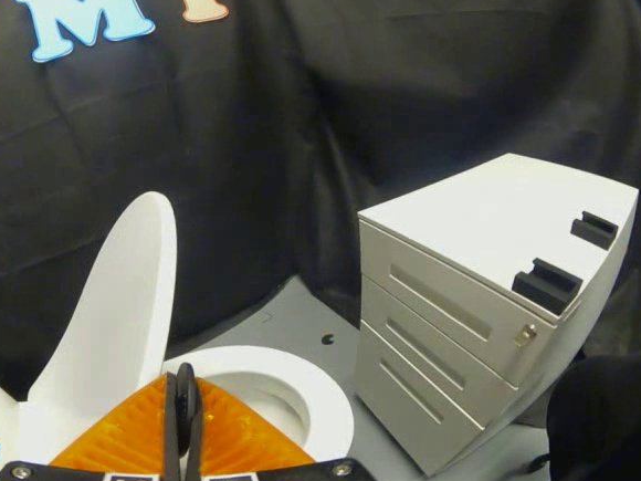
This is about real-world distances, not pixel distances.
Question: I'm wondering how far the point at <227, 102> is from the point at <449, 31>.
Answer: ~75.4 cm.

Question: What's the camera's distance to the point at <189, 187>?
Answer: ~100.9 cm.

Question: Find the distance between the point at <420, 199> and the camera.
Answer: ~63.2 cm.

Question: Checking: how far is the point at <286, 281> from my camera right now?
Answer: ~142.5 cm.

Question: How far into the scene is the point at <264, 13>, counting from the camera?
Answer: ~103.2 cm.

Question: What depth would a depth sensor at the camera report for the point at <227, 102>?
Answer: ~104.6 cm.

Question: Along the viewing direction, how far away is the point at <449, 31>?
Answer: ~82.6 cm.

